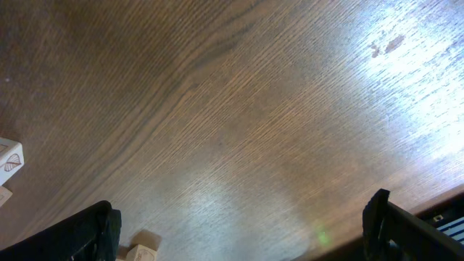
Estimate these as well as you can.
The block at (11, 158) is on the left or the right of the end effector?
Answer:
Left.
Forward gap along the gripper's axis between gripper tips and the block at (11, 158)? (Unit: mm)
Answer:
Around 111 mm.
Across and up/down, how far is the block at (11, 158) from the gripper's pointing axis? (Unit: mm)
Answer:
Left: 201 mm, down: 42 mm.
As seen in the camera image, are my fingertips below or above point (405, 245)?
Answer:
Above.
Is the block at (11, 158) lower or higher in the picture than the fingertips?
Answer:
Higher.
